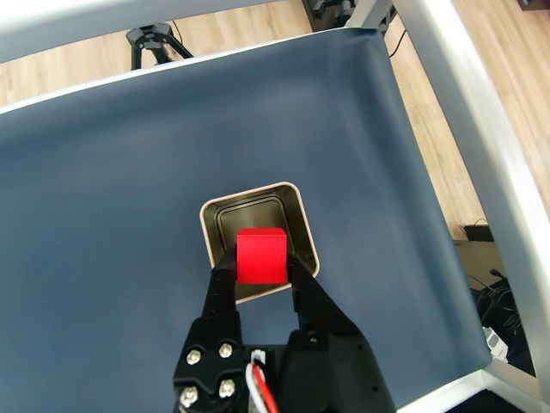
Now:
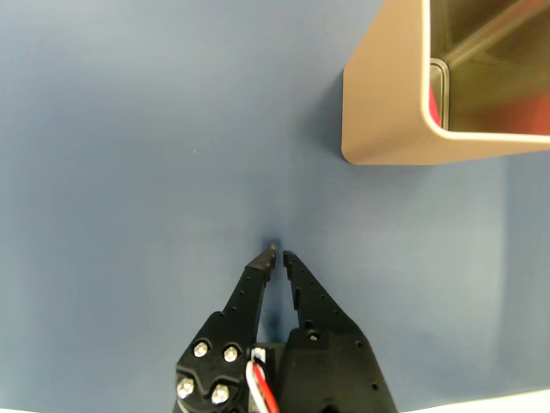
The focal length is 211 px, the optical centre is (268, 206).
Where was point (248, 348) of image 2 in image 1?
on the gripper
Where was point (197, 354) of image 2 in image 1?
on the gripper
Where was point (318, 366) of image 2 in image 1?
on the gripper
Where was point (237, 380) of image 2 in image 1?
on the gripper
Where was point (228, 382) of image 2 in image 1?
on the gripper
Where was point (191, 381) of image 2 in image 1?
on the gripper
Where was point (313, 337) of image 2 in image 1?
on the gripper
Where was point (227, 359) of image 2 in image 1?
on the gripper
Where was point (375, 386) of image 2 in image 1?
on the gripper
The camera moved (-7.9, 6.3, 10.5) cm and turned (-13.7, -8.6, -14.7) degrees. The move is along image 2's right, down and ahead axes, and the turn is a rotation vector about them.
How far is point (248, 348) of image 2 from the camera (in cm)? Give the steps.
Same point in image 1: it moves with the camera, so can't triangulate
Depth by eye ≈ 8.0 cm
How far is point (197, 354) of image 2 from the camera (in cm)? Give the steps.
Same point in image 1: it moves with the camera, so can't triangulate
Depth by eye ≈ 7.8 cm
